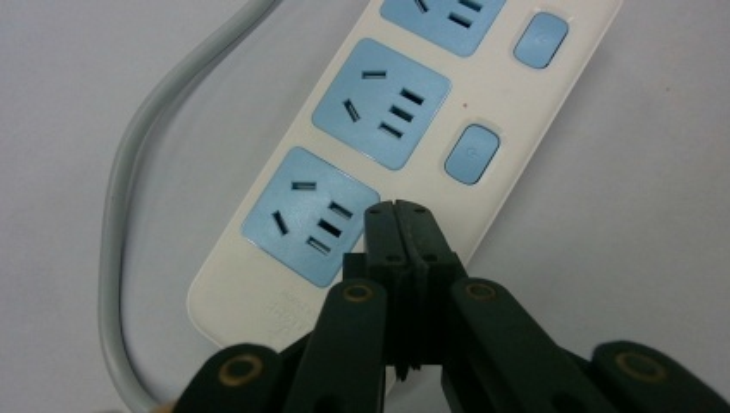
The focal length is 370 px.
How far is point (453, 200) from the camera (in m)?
0.11
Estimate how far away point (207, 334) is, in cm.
11.7
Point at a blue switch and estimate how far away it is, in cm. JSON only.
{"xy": [472, 154], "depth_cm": 11.3}
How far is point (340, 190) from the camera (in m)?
0.12
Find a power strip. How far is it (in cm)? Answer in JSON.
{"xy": [439, 93], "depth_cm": 11.6}
